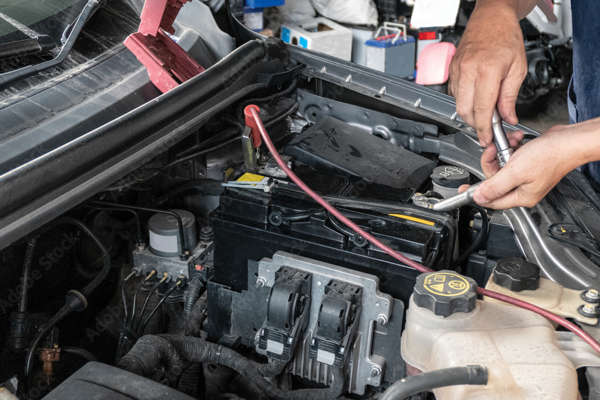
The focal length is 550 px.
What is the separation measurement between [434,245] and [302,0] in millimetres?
4100

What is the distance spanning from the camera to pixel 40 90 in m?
1.13

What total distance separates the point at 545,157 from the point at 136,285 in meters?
0.99

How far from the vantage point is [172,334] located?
1.17 meters

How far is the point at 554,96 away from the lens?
4.55 metres

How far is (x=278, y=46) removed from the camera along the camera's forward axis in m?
1.66

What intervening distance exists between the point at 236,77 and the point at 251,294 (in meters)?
0.56

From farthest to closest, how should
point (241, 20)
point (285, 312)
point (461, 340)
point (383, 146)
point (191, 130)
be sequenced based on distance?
point (241, 20)
point (383, 146)
point (191, 130)
point (285, 312)
point (461, 340)

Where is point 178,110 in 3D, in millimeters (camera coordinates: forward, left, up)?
(1184, 263, 196)

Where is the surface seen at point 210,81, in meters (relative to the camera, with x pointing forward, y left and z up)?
(1.29, 0.21, 0.28)

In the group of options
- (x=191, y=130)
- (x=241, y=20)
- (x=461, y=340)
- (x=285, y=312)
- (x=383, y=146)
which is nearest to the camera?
(x=461, y=340)

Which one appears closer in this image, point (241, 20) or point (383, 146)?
point (383, 146)

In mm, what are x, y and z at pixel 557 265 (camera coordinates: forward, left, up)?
(1036, -488, -123)

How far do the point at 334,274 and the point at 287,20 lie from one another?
4024 millimetres

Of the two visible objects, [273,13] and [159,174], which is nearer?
[159,174]

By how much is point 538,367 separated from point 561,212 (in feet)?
1.89

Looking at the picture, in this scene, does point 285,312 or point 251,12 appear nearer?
point 285,312

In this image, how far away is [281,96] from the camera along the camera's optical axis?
5.14 ft

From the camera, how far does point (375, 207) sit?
1.14 m

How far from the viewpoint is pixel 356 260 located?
107 cm

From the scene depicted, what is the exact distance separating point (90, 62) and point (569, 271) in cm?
114

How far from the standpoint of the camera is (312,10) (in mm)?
4813

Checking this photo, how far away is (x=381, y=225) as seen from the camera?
109cm
